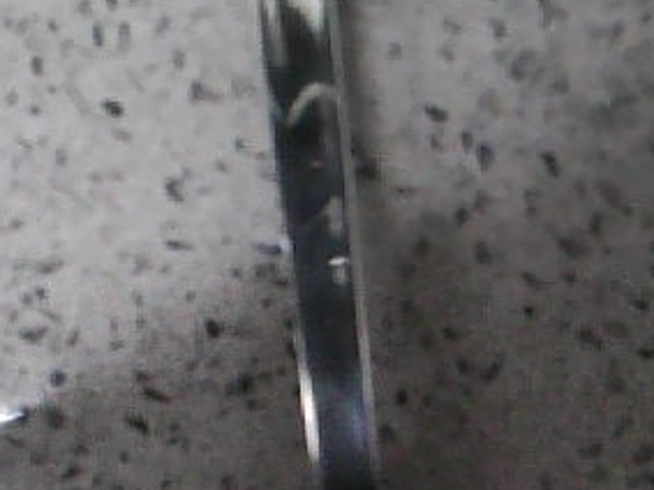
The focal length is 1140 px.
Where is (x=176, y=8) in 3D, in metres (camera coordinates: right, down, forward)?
(-0.015, -0.024, 0.118)

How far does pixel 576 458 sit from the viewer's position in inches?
4.87

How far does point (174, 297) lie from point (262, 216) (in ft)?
0.042

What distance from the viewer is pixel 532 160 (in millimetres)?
120

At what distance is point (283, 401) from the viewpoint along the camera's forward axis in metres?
0.122

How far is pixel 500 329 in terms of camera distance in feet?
0.400

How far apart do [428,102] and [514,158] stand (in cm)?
1.1

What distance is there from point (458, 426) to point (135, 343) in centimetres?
3.6

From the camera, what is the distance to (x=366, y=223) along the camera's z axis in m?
0.120

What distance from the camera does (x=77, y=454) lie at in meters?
0.123

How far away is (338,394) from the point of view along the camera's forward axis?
122 mm

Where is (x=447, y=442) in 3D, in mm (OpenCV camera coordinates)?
(13, 22, 123)

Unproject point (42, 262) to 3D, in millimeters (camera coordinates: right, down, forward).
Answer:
(-29, 2, 120)

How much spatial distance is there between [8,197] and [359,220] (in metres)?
0.036

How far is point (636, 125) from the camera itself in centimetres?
12.0

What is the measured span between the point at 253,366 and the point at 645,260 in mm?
44

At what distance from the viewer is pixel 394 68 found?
118 mm

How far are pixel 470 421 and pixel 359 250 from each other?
0.074 feet
